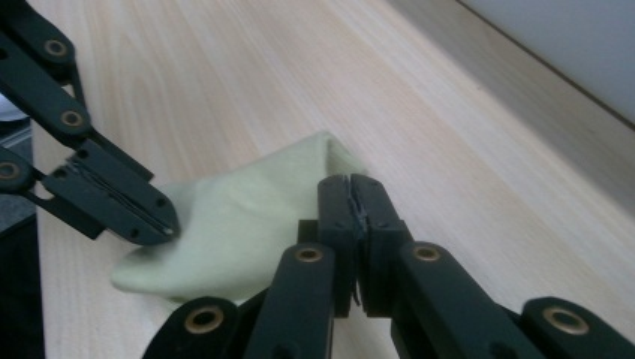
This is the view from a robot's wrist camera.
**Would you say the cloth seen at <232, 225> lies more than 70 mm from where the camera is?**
yes

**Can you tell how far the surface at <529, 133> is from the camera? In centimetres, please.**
14.1 cm

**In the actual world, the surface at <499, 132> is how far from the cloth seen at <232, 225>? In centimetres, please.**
12.0 cm

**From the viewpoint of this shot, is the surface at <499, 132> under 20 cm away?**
yes

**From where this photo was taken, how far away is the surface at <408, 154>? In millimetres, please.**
145 mm

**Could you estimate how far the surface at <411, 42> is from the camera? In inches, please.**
7.0 in

